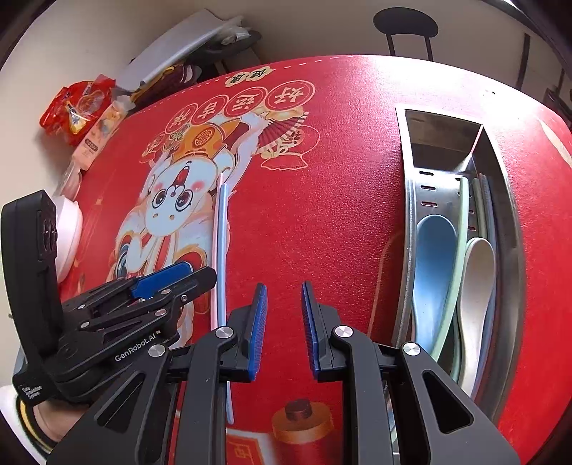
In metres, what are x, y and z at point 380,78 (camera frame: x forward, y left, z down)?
(0.227, -0.139, -0.225)

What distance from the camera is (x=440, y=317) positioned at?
10.2 centimetres

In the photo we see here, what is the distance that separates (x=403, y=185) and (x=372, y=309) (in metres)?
0.11

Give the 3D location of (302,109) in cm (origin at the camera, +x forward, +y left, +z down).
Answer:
(23.9, -2.6, -15.8)

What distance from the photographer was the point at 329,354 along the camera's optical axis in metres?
0.07

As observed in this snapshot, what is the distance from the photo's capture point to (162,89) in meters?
0.56

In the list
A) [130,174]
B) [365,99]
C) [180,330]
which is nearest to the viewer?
[180,330]

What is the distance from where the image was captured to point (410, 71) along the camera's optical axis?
21.9cm

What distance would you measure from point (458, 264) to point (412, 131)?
129 mm

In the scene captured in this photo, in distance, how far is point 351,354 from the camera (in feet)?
0.21

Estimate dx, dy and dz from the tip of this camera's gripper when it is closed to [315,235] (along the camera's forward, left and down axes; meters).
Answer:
(0.044, -0.025, -0.039)

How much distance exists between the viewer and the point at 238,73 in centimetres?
35.3

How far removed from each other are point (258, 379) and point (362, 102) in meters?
0.30

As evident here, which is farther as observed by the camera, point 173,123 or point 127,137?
point 127,137

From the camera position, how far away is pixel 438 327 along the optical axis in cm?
9.6

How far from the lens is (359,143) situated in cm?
19.5

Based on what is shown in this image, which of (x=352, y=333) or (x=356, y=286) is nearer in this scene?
(x=352, y=333)

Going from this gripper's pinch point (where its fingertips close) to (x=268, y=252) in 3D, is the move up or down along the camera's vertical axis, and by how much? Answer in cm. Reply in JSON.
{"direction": "up", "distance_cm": 2.5}

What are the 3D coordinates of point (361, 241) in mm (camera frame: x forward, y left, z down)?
(160, -60, 3)

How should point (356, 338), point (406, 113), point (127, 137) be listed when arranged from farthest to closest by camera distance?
point (127, 137), point (406, 113), point (356, 338)

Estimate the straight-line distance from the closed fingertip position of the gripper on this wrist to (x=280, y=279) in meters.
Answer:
0.04

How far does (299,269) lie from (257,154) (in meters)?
0.14

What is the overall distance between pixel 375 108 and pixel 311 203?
14.8 cm

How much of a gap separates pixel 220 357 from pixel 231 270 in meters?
0.12

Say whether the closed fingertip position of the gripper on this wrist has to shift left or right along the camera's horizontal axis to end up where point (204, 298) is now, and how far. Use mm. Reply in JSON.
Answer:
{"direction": "left", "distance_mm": 69}

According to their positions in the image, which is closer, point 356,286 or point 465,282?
point 465,282

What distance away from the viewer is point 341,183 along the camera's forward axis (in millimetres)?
184
